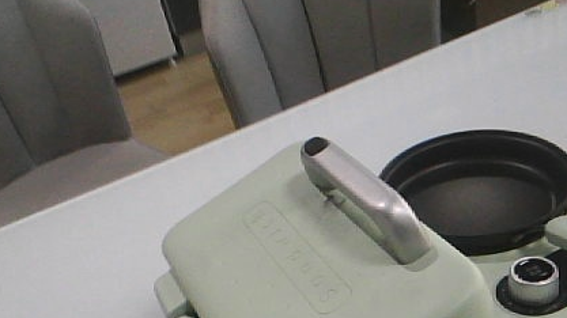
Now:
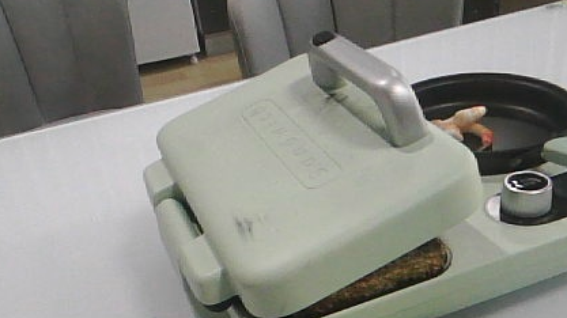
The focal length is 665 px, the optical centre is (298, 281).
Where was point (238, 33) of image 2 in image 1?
[217, 64]
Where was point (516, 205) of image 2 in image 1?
[525, 294]
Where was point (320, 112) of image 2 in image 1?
[320, 218]
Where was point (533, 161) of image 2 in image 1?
[535, 234]
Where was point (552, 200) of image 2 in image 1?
[560, 286]
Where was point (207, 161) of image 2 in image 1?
[216, 278]
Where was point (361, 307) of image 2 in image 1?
out of view
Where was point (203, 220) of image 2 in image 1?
out of view
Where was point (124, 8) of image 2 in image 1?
[100, 45]
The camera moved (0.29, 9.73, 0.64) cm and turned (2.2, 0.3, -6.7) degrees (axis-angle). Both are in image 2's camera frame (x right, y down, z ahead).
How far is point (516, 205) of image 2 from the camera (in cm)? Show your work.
Same point in image 1: (525, 294)
Lens distortion: small
With the camera's turn undone = (525, 294) rotated by (-2.2, -0.3, 6.7) degrees = (517, 346)
Disparity in y = 346 - 205 = 141 px
Pixels from centre = 346 - 281 = 65 px
Depth = (focal length * move down - pixels from centre * move ahead) / disparity = (665 * 9.73 - 65 * 0.64) / 141 = (6470.45 - 41.6) / 141 = 6428.85 / 141 = 45.6 cm
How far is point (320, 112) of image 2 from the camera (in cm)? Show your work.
Same point in image 1: (320, 218)
Lens distortion: small
With the camera's turn undone = (320, 218) rotated by (-2.2, -0.3, 6.7) degrees = (322, 246)
Disparity in y = 246 - 112 = 134 px
Pixels from centre = 246 - 281 = -35 px
Depth = (focal length * move down - pixels from centre * move ahead) / disparity = (665 * 9.73 - (-35) * 0.64) / 134 = (6470.45 - (-22.4)) / 134 = 6492.85 / 134 = 48.5 cm
